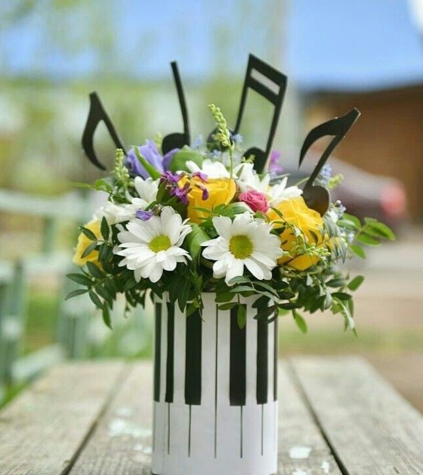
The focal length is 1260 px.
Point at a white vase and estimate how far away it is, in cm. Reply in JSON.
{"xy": [214, 392], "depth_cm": 109.7}
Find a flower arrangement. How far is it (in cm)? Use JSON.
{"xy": [217, 234], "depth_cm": 105.4}
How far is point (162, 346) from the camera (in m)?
1.128
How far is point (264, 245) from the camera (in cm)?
104.1
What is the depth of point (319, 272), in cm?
110.0
